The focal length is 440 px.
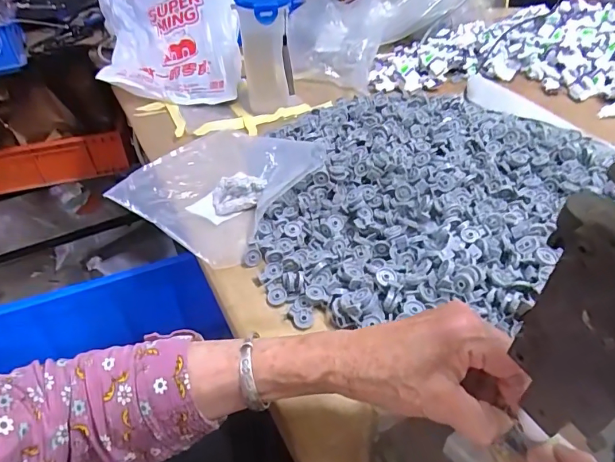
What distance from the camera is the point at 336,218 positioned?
50.5 centimetres

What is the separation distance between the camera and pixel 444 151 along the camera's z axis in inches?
22.07

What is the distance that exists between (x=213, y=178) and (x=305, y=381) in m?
0.357

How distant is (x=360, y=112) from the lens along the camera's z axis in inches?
24.00

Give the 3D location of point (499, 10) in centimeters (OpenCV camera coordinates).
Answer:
(42.6, -48.9, 97.8)

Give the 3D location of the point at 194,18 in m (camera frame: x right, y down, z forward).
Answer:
(-0.202, -0.378, 0.788)

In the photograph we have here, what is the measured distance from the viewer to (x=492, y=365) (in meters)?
0.273

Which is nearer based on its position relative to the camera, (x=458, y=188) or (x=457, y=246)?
(x=457, y=246)

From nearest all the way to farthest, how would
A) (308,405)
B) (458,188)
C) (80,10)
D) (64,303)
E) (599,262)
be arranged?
(599,262) < (308,405) < (458,188) < (64,303) < (80,10)

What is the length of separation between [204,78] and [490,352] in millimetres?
647

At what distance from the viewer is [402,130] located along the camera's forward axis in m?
0.583

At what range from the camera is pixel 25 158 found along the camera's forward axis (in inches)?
43.61

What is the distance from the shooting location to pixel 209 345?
32.6 cm

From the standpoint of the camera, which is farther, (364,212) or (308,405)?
(364,212)

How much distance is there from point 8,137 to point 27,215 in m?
0.271

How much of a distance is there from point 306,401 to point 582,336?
0.231m

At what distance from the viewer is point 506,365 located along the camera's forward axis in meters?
0.271

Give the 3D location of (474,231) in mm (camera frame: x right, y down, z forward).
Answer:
(171, 1, 451)

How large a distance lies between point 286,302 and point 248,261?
7.1cm

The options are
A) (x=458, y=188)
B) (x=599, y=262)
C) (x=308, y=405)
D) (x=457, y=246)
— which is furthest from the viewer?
(x=458, y=188)

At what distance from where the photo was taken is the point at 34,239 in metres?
1.424

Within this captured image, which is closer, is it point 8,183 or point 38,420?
point 38,420
